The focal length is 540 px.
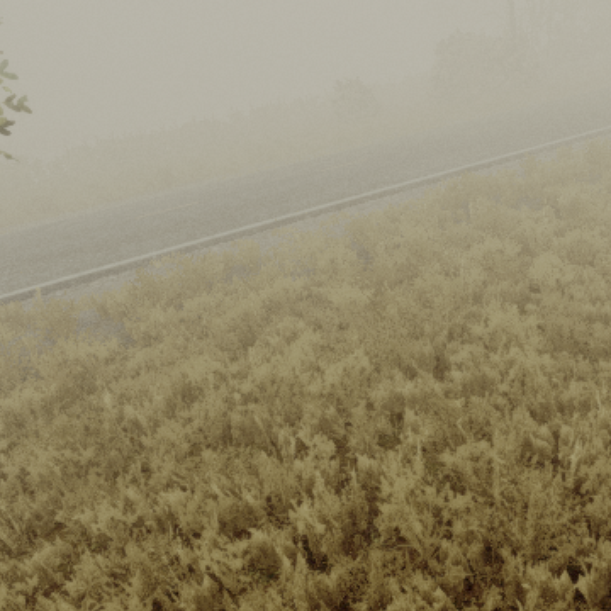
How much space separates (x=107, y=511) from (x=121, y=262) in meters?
7.64

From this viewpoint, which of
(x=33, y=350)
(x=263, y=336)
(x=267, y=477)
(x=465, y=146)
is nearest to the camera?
(x=267, y=477)

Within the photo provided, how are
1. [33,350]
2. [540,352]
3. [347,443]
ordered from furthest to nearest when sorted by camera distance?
[33,350]
[540,352]
[347,443]

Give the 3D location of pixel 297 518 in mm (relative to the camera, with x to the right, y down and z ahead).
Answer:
(-23, 1477, 3889)

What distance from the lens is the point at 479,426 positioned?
4.15m

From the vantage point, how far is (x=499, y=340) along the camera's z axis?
512 cm

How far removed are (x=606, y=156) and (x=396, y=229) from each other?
494 cm

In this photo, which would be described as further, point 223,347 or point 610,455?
point 223,347

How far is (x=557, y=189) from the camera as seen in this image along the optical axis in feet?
30.4

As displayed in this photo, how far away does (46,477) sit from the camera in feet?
16.8

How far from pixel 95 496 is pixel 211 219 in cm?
894

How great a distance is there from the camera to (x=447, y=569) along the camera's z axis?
3.25 metres

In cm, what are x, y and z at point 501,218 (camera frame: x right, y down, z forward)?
(308, -137, 806)

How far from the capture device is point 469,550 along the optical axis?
332cm

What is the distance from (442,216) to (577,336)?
4860mm

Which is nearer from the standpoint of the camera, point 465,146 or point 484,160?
point 484,160

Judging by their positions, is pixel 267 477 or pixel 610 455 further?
pixel 267 477

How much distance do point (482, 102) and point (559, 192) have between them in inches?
618

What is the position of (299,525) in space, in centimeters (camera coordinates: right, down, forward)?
(-1, 146, 372)

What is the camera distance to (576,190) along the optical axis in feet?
29.4

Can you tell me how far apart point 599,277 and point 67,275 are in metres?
9.63

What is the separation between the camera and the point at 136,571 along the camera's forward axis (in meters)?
3.93

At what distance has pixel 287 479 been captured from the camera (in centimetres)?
425
